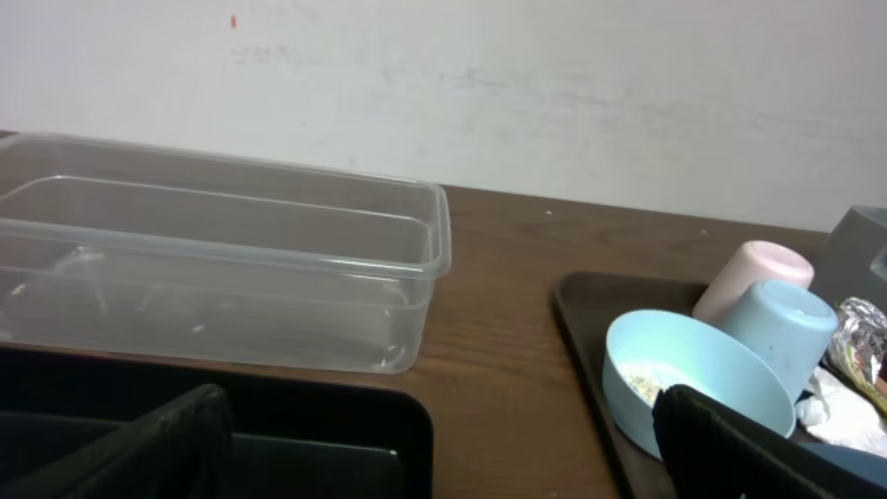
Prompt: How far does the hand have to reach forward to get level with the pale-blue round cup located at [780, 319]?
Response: Approximately 182 millimeters.

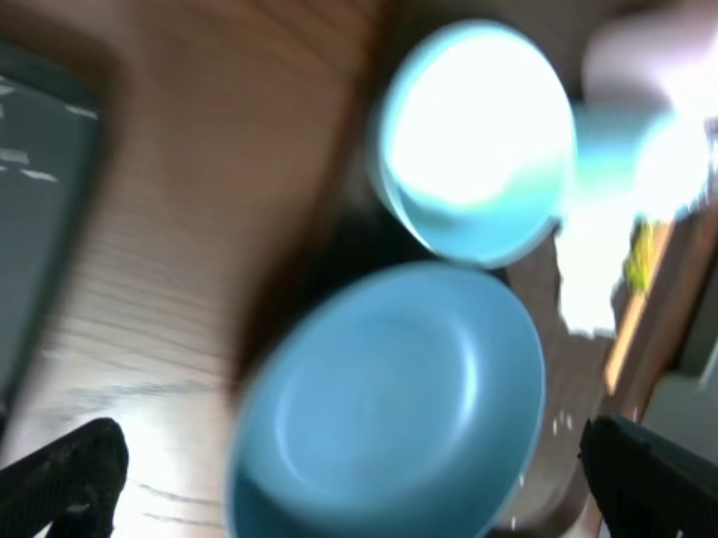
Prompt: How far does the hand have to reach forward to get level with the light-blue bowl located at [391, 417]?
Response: Approximately 170 millimeters.

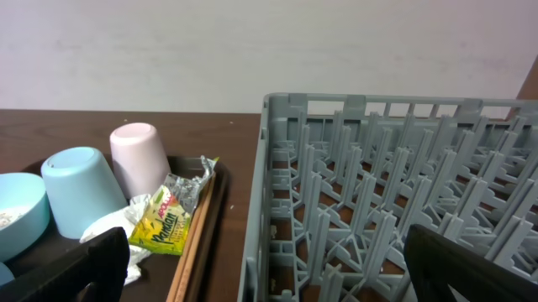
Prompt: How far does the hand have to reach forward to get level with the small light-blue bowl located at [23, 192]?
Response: Approximately 208 millimeters.

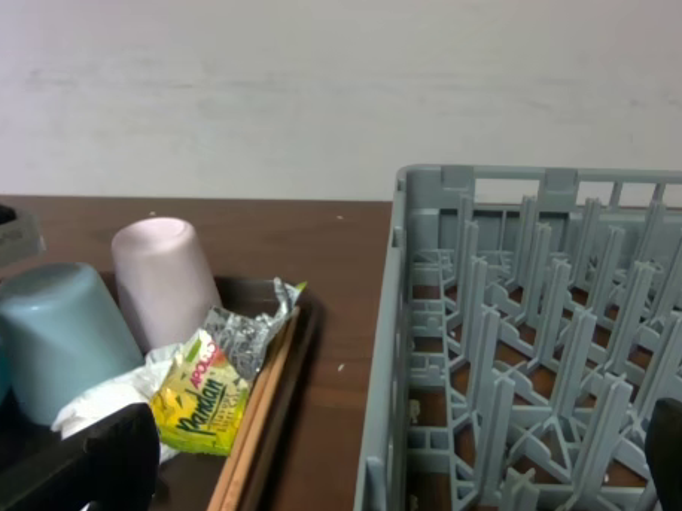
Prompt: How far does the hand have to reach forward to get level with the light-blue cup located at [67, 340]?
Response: Approximately 163 millimeters.

